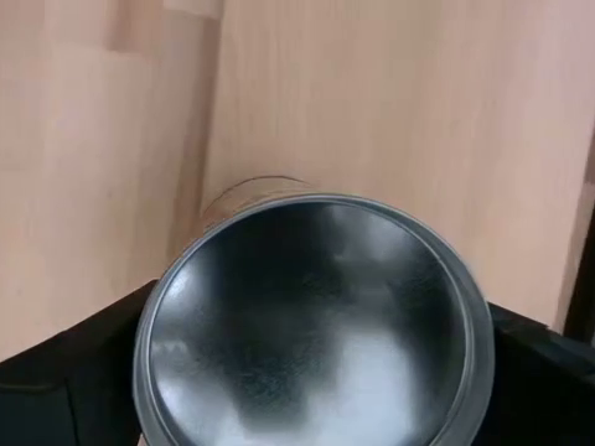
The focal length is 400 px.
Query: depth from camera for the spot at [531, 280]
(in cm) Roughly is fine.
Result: About 23 cm.
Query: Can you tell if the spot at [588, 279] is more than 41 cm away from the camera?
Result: No.
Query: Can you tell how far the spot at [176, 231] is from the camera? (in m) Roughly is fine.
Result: About 0.21 m.
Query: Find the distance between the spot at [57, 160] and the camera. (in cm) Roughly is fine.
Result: About 19 cm.
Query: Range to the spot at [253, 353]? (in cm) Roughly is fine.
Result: About 8 cm.
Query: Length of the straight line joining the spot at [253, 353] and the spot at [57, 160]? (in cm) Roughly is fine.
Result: About 17 cm.
